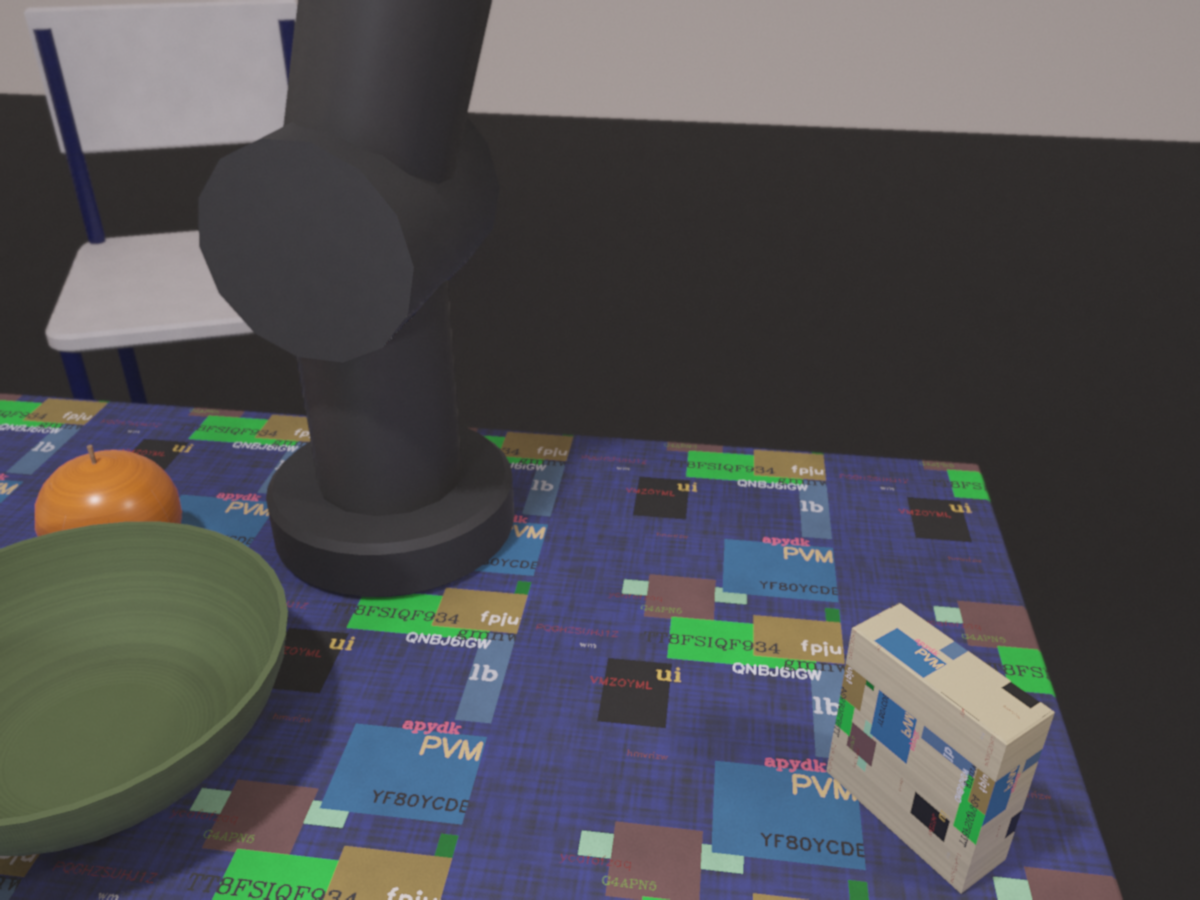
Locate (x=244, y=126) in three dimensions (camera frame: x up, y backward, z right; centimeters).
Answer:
(56.9, -183.1, -62.5)

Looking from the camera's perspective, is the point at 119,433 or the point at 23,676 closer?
the point at 23,676

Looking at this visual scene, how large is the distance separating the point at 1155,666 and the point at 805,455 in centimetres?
125.3

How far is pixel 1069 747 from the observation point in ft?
1.513

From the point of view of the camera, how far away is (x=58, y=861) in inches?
16.07

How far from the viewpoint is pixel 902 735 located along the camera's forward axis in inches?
15.71

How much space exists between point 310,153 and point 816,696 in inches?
12.94

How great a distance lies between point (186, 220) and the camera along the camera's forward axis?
3.292 m

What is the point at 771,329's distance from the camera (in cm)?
264.6

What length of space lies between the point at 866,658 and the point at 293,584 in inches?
12.01

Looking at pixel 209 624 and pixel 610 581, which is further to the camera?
pixel 610 581

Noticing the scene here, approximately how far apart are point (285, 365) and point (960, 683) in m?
2.274

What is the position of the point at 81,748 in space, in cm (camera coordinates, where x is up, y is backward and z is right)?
(-12.9, -45.1, -22.5)

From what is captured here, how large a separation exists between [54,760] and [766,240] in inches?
115.63

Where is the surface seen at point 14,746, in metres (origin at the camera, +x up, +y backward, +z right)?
(-0.129, -0.452, -0.254)

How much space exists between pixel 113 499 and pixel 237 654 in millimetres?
111

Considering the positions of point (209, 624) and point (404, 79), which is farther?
point (209, 624)

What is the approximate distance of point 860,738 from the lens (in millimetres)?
421

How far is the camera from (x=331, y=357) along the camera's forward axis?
479 millimetres

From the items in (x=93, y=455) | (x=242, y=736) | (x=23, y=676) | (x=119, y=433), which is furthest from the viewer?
(x=119, y=433)

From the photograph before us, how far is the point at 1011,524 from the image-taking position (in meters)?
1.940

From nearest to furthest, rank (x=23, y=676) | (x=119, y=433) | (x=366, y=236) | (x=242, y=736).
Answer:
(x=242, y=736) < (x=366, y=236) < (x=23, y=676) < (x=119, y=433)

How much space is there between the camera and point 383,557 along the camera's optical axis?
526mm
